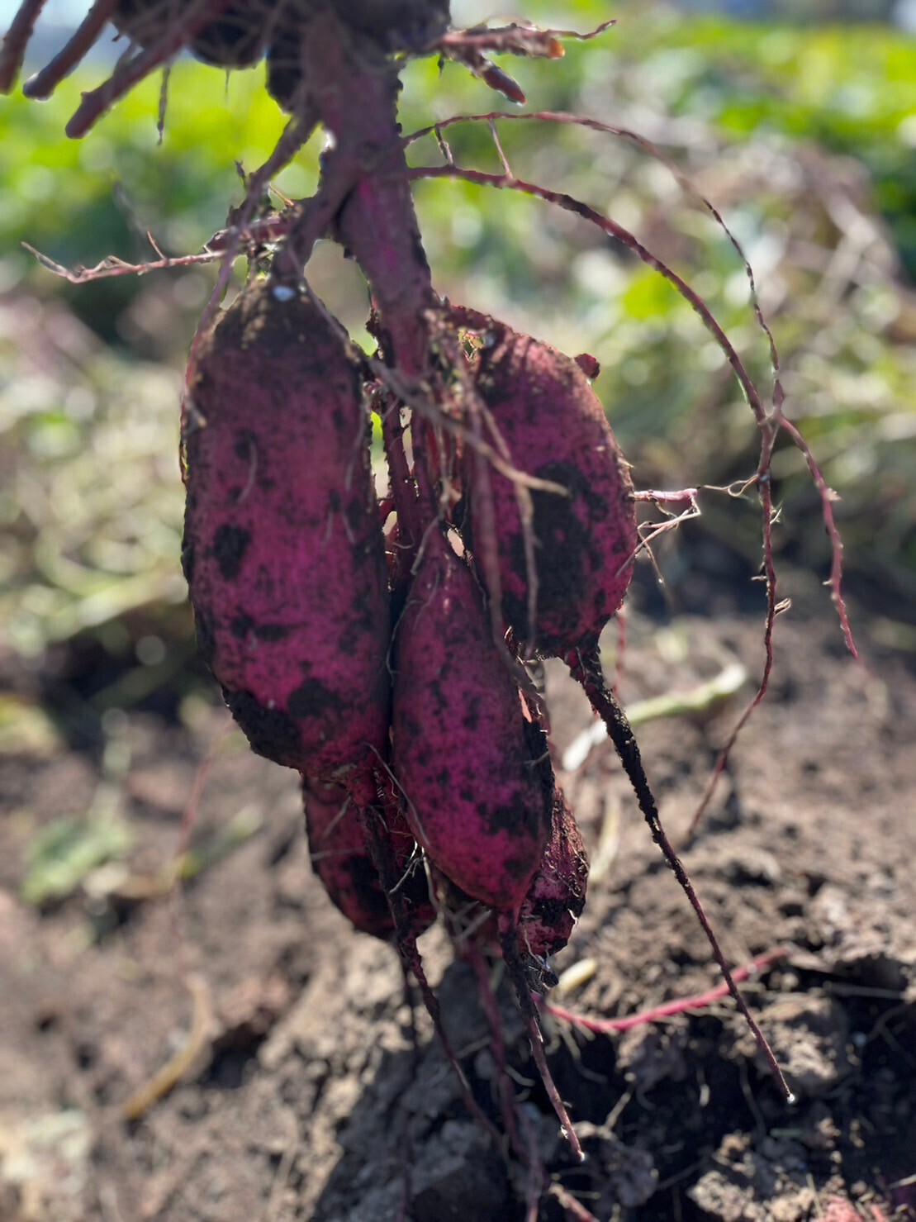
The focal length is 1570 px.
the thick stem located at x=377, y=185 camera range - 50.8 cm
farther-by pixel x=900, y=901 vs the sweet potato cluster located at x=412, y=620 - 12.7 cm
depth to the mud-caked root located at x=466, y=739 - 52.5 cm
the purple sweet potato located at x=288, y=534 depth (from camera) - 50.8 cm
